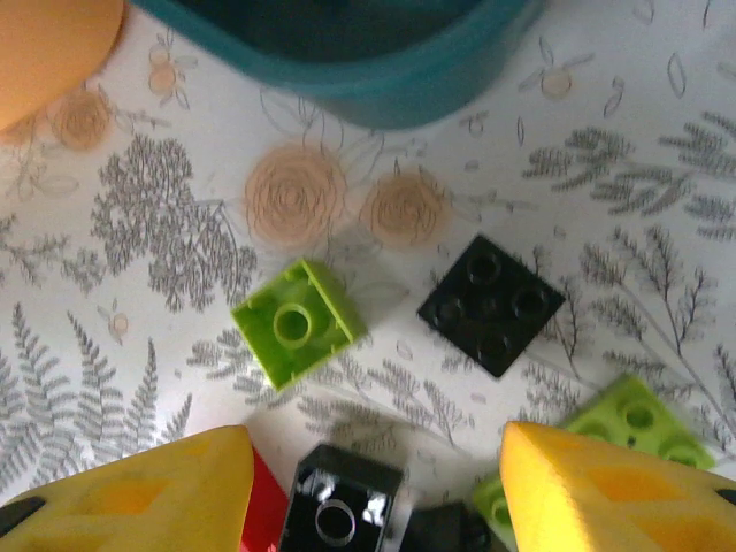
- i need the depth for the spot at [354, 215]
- 6.4 inches.
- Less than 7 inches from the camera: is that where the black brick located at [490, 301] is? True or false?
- True.
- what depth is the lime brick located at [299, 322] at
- 5.8 inches.
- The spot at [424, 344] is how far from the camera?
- 6.1 inches.
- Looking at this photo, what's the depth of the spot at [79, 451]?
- 7.4 inches.
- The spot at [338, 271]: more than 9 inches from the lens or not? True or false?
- False.
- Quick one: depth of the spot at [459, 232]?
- 6.0 inches.
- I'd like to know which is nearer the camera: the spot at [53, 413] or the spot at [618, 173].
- The spot at [618, 173].
